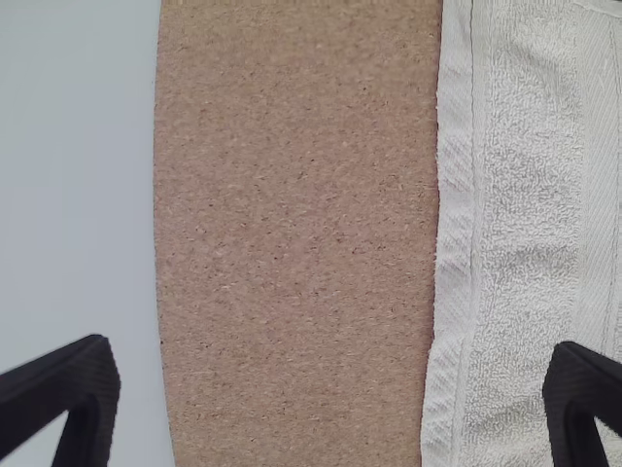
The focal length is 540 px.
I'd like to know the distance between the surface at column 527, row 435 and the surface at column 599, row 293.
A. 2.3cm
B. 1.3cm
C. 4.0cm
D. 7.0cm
D.
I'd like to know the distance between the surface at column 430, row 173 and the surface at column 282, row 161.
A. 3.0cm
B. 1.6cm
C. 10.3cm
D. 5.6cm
D.
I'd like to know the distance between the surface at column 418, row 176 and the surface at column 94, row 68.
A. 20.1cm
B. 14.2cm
B.
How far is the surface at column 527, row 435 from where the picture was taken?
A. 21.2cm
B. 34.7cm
A.
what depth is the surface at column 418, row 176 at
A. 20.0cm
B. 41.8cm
A.
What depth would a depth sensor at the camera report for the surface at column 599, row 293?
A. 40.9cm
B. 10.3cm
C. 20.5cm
C.
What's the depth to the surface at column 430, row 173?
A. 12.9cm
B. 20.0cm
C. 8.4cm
B.
